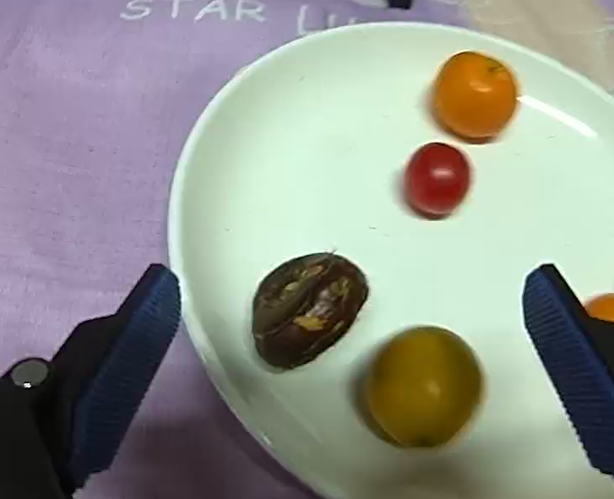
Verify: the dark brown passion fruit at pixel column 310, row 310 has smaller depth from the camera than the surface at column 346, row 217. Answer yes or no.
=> Yes
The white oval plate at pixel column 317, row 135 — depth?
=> Around 9.3 in
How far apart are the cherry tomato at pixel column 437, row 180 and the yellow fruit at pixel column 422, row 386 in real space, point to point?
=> Around 3.7 in
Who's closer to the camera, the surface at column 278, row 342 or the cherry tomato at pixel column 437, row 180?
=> The surface at column 278, row 342
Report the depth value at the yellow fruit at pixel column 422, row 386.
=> Around 5.8 in
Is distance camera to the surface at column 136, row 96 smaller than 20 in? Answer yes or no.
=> Yes
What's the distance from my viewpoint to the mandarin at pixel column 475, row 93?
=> Around 9.1 in
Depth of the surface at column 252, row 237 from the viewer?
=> Around 8.1 in
